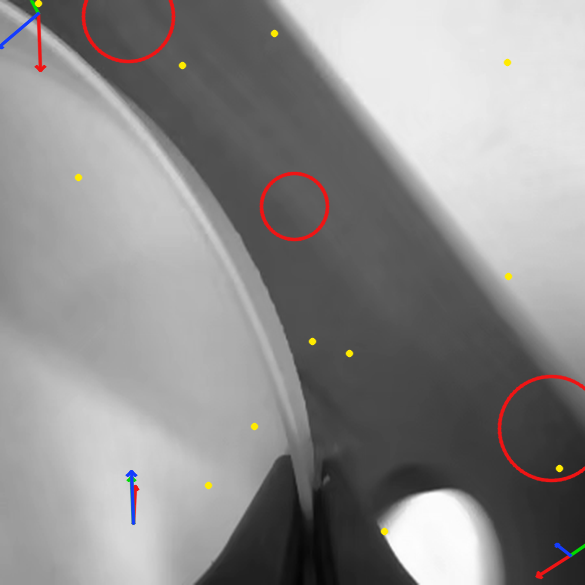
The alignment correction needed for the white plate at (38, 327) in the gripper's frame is 6.1 cm left and 1.4 cm up.
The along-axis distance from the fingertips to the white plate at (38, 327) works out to 3.3 cm.
